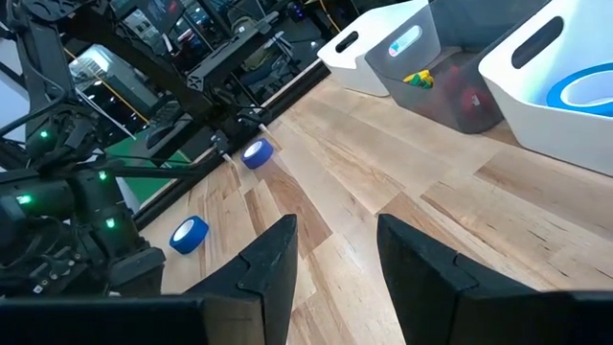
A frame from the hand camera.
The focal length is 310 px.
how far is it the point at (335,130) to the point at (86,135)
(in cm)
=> ~34.4 cm
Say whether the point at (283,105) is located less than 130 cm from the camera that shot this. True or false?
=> true
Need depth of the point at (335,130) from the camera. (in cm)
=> ~50.2 cm
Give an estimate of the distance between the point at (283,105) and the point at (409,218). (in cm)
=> ~51.6 cm
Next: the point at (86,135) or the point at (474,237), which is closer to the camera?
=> the point at (474,237)
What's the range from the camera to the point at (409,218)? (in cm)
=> ~28.4 cm
